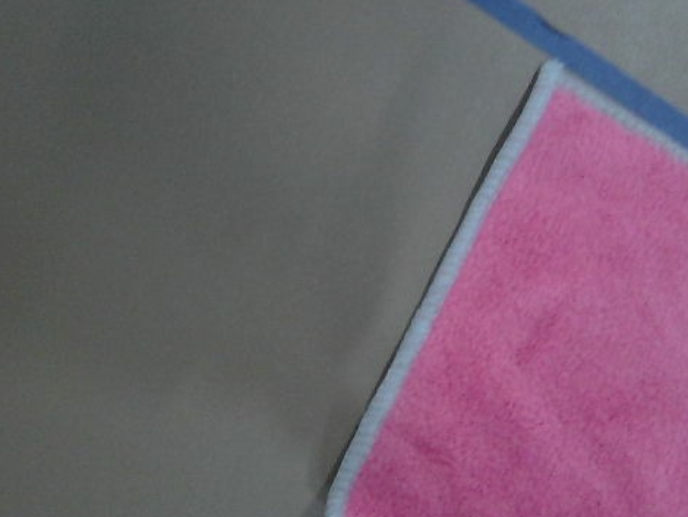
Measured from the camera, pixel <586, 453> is 23 cm away.
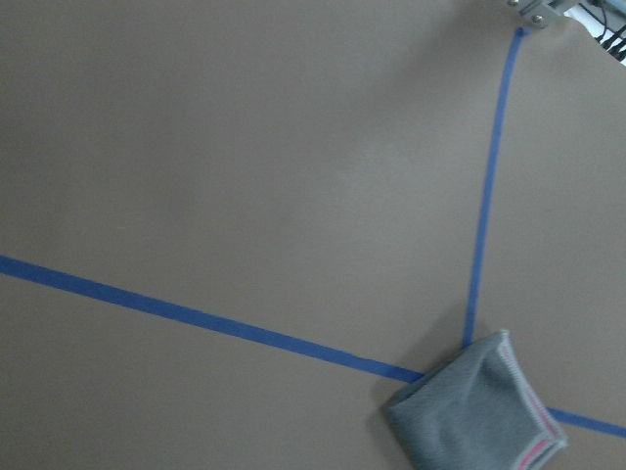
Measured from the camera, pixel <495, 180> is 42 cm away.
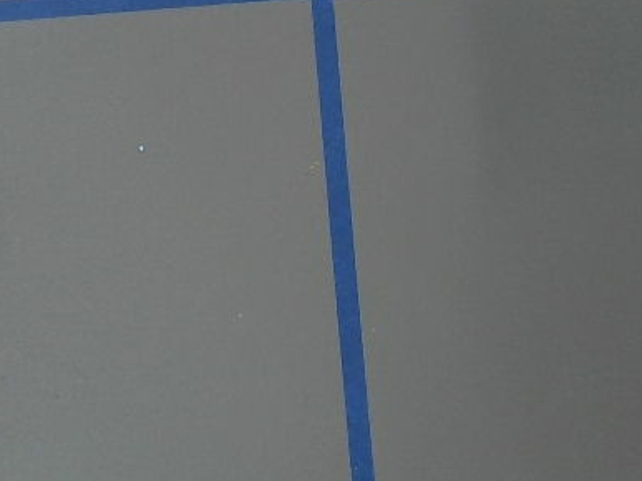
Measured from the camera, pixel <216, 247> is 34 cm away.
